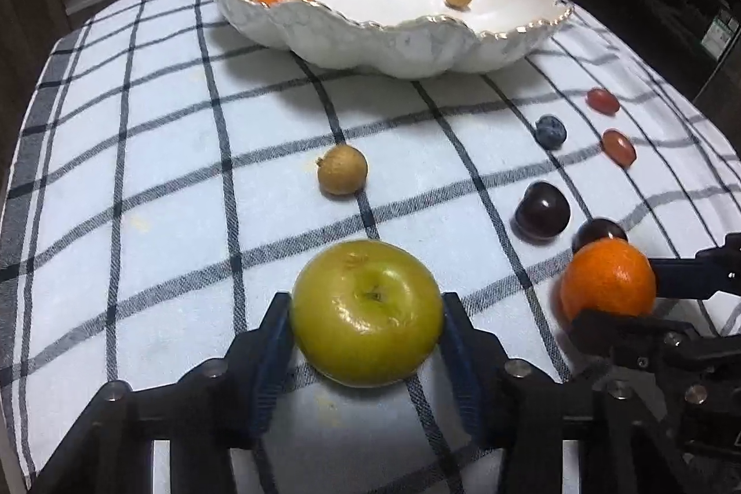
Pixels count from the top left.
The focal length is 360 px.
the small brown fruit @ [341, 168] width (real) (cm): 2.2
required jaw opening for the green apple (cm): 4.4
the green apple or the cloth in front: green apple
